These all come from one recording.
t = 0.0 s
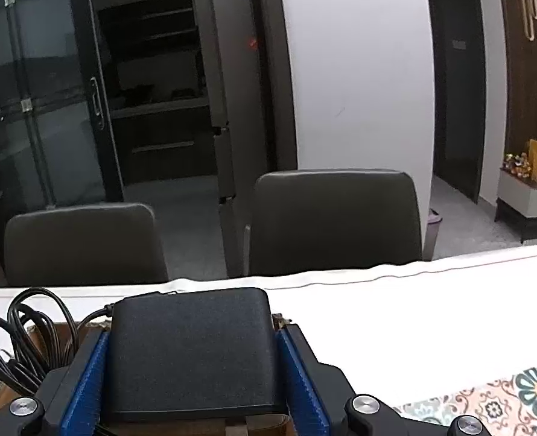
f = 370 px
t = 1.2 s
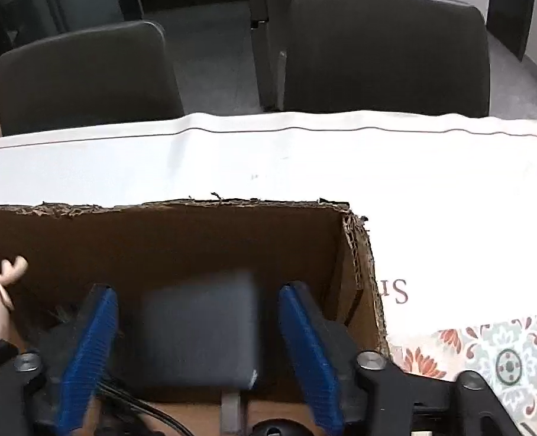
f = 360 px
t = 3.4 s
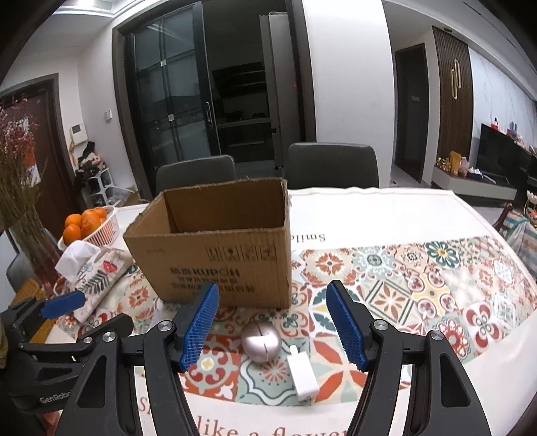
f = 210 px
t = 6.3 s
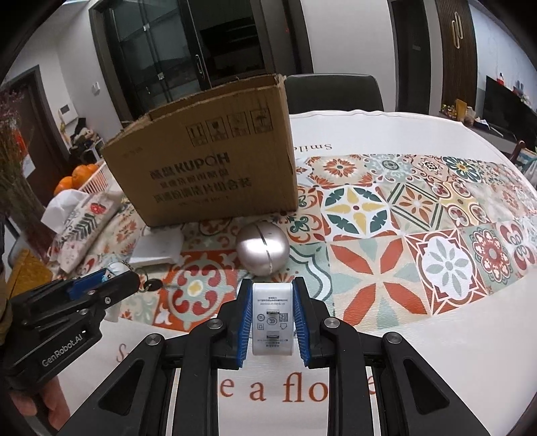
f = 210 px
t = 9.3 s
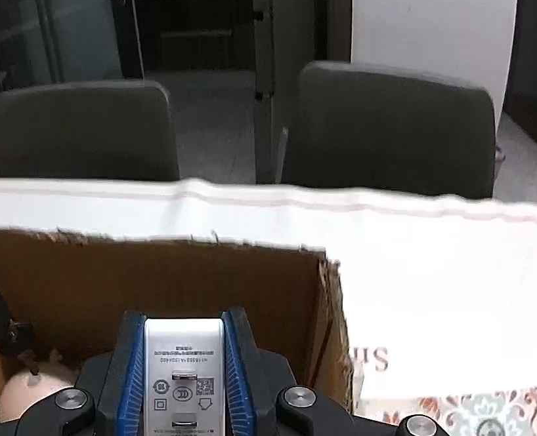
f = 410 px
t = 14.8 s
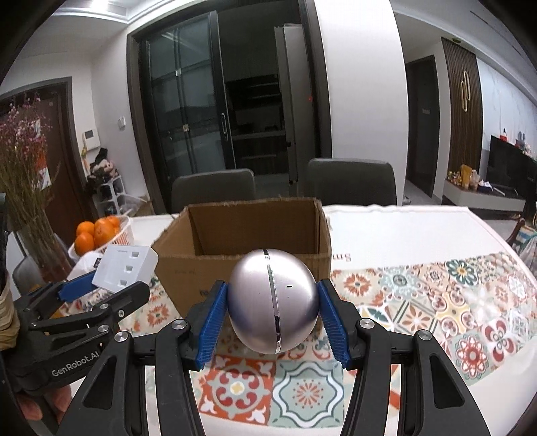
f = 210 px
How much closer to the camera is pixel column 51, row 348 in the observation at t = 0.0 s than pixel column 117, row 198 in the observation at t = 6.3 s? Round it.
25 centimetres

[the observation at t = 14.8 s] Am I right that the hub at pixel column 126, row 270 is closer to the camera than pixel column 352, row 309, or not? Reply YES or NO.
NO

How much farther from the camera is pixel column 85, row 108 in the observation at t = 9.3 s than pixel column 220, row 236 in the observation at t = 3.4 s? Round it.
35 centimetres

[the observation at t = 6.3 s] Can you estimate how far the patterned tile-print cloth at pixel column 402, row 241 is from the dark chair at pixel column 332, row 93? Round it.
around 66 centimetres

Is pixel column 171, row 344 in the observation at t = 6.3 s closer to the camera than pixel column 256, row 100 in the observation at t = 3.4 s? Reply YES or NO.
YES

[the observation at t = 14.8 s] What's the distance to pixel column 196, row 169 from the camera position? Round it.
around 159 centimetres

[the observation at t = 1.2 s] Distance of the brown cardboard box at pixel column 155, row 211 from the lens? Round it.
around 16 centimetres

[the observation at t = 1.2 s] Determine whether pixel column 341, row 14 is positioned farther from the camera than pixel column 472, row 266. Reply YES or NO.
YES

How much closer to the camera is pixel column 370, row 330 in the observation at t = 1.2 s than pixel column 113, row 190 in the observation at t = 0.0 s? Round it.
134 centimetres

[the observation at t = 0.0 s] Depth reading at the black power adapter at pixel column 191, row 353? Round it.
around 10 centimetres

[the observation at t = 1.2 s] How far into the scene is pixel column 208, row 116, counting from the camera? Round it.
around 46 centimetres

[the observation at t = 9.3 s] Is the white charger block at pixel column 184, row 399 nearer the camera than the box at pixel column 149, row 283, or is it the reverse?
the white charger block

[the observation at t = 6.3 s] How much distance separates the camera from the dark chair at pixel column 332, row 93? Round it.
around 61 centimetres

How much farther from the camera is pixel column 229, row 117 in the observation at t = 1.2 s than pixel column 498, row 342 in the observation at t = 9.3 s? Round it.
12 centimetres

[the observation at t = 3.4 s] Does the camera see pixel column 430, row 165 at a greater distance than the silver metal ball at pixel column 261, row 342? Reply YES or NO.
YES

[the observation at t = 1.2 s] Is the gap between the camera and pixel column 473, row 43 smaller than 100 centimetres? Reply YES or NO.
YES

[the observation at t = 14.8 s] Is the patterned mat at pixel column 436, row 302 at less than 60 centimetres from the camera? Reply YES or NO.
YES

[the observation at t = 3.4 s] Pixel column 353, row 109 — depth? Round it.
around 113 centimetres

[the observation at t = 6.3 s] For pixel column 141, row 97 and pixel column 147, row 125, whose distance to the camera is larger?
pixel column 141, row 97

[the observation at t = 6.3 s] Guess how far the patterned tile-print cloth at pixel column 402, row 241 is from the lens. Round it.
around 19 centimetres

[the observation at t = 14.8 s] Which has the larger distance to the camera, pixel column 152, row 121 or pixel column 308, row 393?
pixel column 152, row 121

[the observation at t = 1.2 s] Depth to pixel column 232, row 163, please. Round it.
around 40 centimetres

